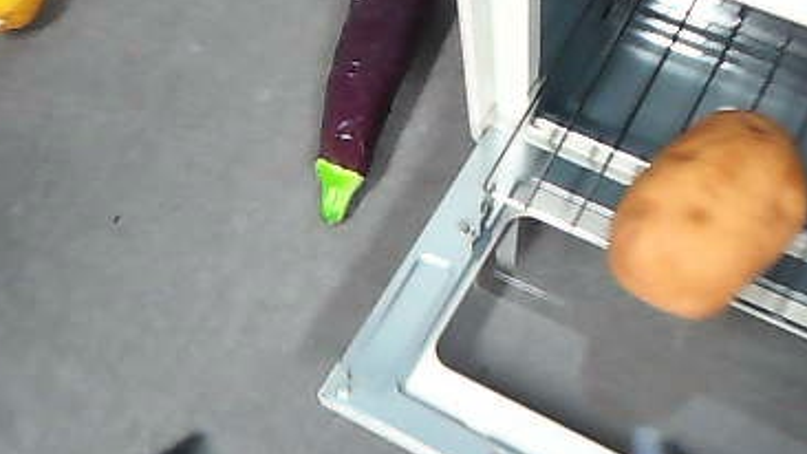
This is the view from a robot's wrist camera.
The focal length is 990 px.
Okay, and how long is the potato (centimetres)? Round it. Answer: Approximately 8 cm.
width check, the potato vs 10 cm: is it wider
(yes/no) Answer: No.
